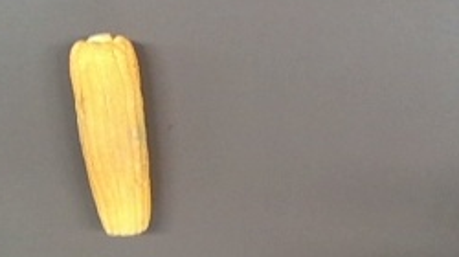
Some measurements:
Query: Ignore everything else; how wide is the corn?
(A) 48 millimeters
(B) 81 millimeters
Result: A
